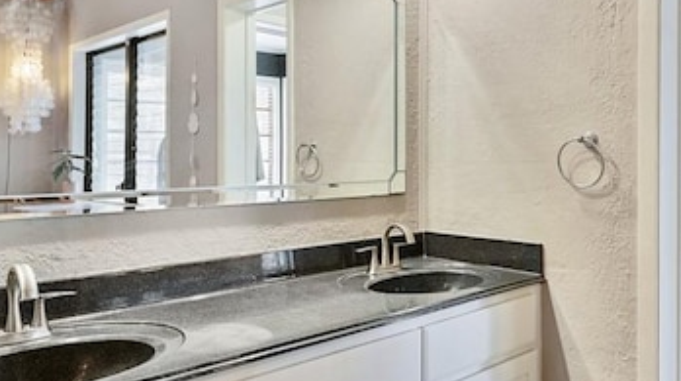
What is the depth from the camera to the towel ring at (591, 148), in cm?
195.8
